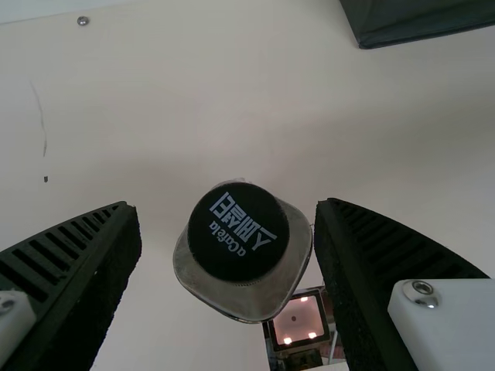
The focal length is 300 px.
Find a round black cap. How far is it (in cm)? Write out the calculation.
Position in the image: (237, 229)
Edges: (193, 210), (283, 255)
Apparent size = √((283 - 193)² + (255 - 210)²) = 101 px
Physical size ≈ 3.7 cm
Distance from the camera = focal length · physical size / apparent size = 300 · 3.7 / 101 = 11.0 cm
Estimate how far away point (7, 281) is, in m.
0.075
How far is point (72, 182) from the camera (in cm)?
30.2
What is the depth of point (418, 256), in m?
0.084
